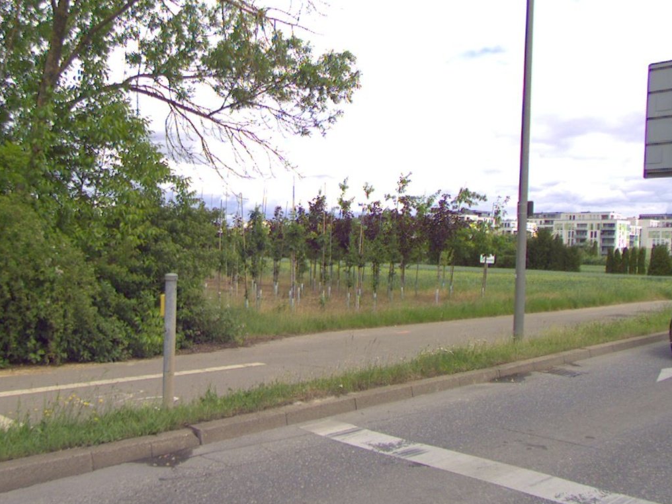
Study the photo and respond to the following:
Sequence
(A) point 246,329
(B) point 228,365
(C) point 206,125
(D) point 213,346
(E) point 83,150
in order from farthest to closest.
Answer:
(C) point 206,125, (A) point 246,329, (D) point 213,346, (E) point 83,150, (B) point 228,365

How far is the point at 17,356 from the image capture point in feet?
30.7

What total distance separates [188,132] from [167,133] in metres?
1.47

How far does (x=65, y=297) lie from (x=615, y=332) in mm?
9850

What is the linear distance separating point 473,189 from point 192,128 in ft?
65.3

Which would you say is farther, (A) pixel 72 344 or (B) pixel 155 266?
(B) pixel 155 266

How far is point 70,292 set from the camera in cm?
958

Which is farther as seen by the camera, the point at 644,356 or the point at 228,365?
the point at 644,356

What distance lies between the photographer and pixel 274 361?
10930 mm

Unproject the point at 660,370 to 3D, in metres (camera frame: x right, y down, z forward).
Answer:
(4.41, 1.59, 9.98)

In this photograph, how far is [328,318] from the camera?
18043mm

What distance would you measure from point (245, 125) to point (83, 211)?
440 cm

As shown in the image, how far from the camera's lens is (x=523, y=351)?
10233 millimetres

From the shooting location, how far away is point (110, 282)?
1054 cm

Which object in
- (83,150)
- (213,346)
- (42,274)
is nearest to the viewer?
(42,274)

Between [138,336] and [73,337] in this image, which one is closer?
[73,337]

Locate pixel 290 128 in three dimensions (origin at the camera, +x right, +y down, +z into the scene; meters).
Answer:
(-1.04, -2.60, 14.47)

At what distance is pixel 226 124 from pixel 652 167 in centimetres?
1460

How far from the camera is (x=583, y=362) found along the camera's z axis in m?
10.4

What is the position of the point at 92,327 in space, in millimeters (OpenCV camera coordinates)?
(-3905, 1173, 10076)

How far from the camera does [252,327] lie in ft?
50.9

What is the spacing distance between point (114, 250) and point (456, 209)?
22.8m

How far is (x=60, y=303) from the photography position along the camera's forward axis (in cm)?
903
